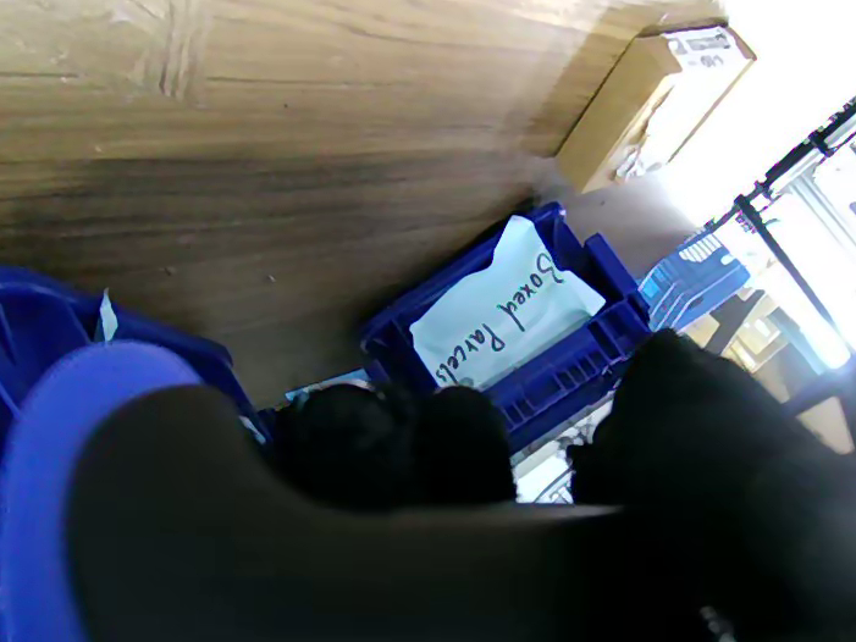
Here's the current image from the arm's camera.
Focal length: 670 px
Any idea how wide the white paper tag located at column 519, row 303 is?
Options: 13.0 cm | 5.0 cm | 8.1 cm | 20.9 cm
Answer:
8.1 cm
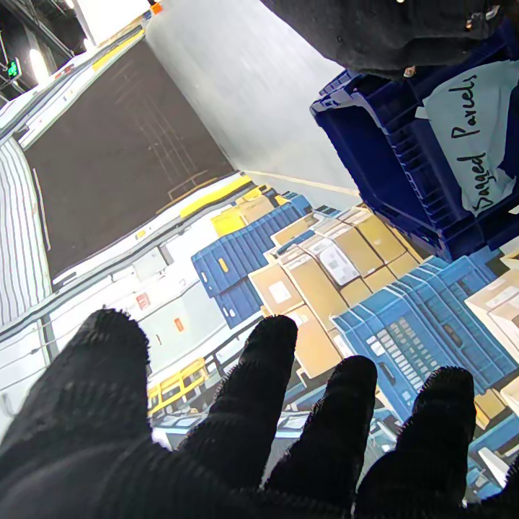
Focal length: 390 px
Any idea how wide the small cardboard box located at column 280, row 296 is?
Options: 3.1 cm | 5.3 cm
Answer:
5.3 cm
